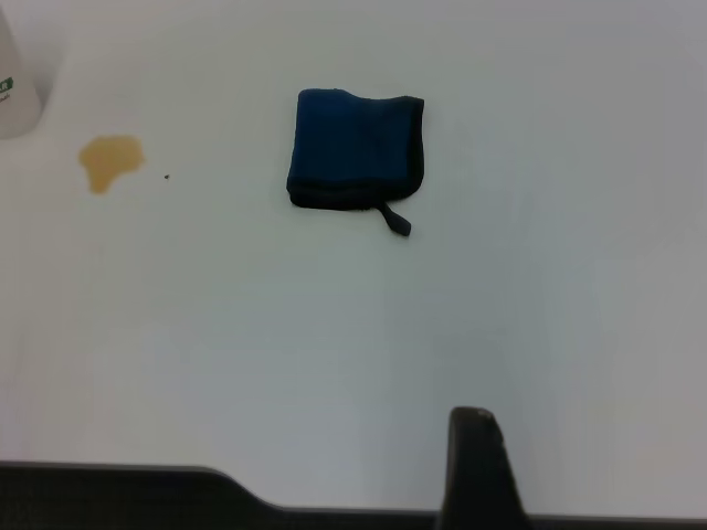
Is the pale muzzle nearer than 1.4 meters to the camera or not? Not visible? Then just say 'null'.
null
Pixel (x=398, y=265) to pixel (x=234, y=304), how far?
Around 0.130 meters.
